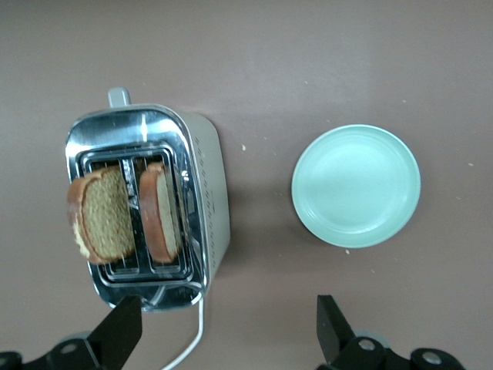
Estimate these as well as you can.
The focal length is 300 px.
Prompt: If you had to nudge the toaster into the gripper's reach, which direction, left or right, in the camera frame would you nudge it?
Response: right

Prompt: Where should a robot be, left or right of the mint-green plate at 357,184, to push it away from the side edge of the picture it's nearest?
Response: right

